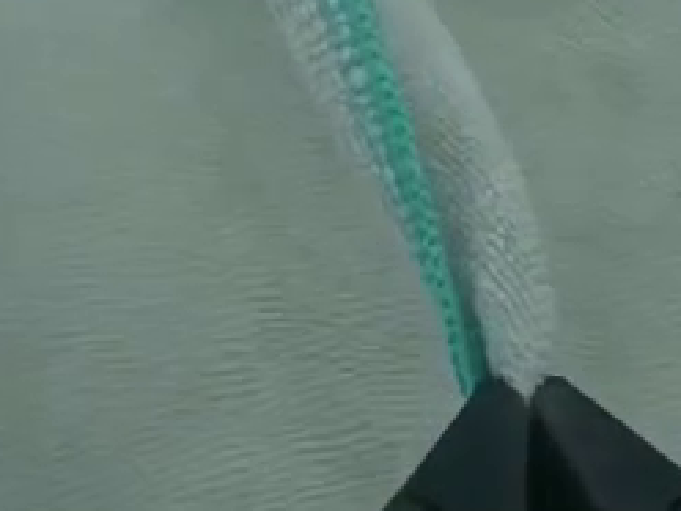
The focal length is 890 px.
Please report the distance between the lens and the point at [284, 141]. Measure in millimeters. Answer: 161
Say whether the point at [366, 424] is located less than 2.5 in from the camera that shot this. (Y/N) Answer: N
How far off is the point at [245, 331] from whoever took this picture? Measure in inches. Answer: 6.3
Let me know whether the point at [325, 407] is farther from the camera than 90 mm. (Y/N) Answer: Y
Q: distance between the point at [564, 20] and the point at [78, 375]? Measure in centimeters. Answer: 10.8
